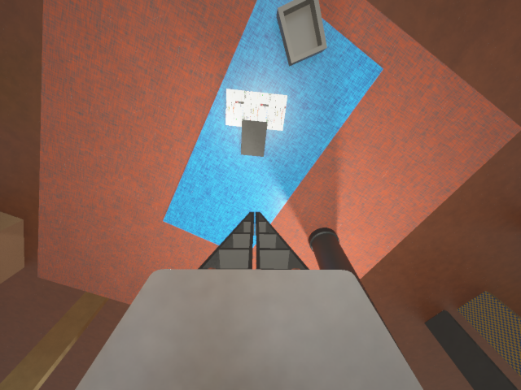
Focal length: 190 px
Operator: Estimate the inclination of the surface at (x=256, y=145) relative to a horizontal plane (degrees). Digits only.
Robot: 9
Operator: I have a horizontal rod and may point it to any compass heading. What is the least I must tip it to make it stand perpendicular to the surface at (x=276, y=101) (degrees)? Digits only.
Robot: 90
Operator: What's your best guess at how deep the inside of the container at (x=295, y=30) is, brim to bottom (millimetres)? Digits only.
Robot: 27
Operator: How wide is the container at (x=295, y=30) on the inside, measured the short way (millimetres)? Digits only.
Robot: 54
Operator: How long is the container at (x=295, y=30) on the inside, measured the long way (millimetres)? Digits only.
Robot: 71
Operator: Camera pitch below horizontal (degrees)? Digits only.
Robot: 64
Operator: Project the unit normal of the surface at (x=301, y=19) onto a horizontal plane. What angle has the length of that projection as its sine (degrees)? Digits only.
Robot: 0
